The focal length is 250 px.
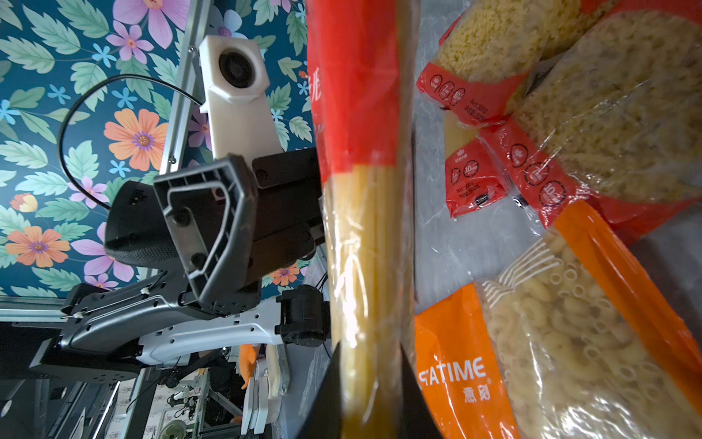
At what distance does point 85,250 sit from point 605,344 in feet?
2.846

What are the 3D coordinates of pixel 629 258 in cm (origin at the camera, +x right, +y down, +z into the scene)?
(18.4, 3.1, 17.1)

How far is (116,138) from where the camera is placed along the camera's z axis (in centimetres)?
49.6

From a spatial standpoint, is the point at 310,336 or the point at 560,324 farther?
the point at 310,336

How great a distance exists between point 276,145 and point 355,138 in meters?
0.138

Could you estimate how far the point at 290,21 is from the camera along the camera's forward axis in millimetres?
548

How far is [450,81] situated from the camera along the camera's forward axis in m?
0.306

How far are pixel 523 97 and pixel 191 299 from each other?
0.387 m

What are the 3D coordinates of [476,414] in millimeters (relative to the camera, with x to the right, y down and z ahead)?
(105, 181, 234)

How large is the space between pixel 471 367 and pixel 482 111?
0.246 meters

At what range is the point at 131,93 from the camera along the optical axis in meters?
0.482

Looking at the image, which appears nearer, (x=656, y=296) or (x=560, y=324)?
(x=656, y=296)

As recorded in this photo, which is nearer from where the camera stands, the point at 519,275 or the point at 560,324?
the point at 560,324

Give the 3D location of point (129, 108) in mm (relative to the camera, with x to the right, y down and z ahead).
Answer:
(-474, -194, 489)

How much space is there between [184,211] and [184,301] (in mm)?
178

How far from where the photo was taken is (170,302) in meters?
0.249

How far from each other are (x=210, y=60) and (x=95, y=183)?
1.942 feet

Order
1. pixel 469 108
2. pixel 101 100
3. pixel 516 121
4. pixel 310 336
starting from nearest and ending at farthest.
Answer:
pixel 516 121
pixel 469 108
pixel 310 336
pixel 101 100

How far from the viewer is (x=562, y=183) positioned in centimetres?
21.4

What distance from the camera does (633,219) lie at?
174 millimetres

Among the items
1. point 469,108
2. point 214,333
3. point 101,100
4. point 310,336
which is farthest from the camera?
point 101,100

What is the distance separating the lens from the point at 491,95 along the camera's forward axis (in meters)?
0.258

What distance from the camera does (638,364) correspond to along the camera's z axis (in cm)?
15.2
